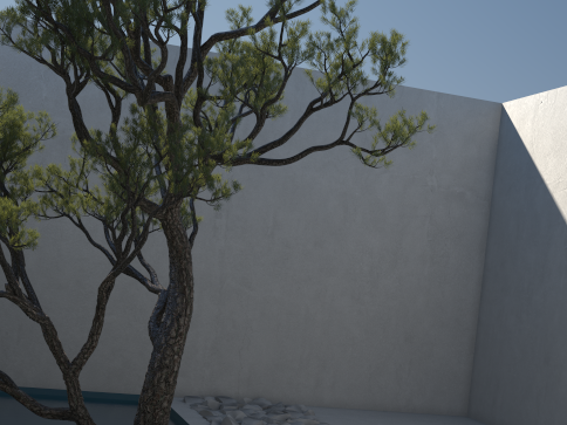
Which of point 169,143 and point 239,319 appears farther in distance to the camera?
point 239,319

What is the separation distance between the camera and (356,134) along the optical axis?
8681 millimetres

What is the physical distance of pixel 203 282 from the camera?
831 cm

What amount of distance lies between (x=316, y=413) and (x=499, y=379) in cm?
157

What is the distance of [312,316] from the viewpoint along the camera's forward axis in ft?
28.0

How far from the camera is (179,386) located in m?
8.23

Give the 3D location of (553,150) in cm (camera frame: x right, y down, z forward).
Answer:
(211, -49, 807)

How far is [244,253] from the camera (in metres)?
8.40

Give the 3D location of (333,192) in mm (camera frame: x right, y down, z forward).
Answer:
(414, -161, 8614)

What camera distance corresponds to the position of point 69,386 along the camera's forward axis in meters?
5.12

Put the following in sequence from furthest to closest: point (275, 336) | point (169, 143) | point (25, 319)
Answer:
point (275, 336)
point (25, 319)
point (169, 143)

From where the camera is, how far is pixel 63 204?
5.85 m

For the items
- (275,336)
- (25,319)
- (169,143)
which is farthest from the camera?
(275,336)

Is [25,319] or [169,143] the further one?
[25,319]

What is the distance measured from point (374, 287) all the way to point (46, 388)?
2772mm

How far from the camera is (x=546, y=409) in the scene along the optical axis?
7.62m

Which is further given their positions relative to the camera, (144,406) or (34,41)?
(144,406)

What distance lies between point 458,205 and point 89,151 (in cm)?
486

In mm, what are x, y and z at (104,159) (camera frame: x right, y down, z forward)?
(-793, -230, 4713)

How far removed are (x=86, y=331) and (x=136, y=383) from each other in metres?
0.56

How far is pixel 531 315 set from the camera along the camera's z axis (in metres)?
8.05

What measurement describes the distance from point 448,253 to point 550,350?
4.89ft

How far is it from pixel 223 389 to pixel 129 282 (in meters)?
1.14
